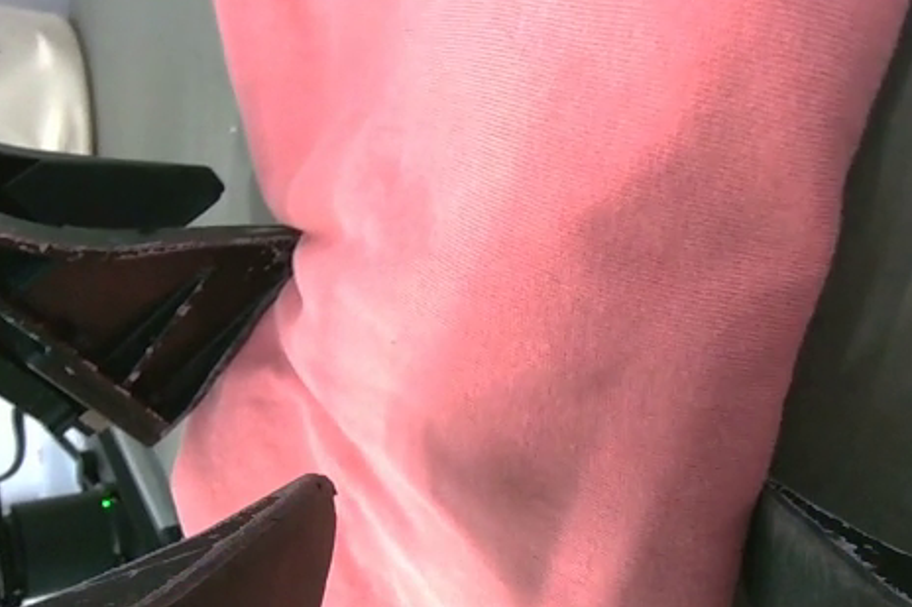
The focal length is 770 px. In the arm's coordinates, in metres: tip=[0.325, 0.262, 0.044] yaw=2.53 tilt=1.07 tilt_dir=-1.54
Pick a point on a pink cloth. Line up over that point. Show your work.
Pink cloth: at (557, 134)
Going straight down, the gripper lands at: (534, 490)
Error right in the image ~ 0.019 m
Error up in the image ~ 0.062 m
Image right, in the arm's axes = (cos(yaw), sin(yaw)) = (cos(2.53), sin(2.53)) = (-0.819, 0.574)
Image up, in the arm's axes = (-sin(yaw), cos(yaw)) = (-0.574, -0.819)
Move = error right * image right + error up * image up = 0.019 * (-0.819, 0.574) + 0.062 * (-0.574, -0.819) = (-0.051, -0.040) m
New position = tip + move = (0.325, 0.262) + (-0.051, -0.040) = (0.274, 0.222) m
Distance to move = sqrt((-0.051)**2 + (-0.040)**2) = 0.065 m
Lined up before the move (within 0.02 m)? 0.065 >= 0.02, so no
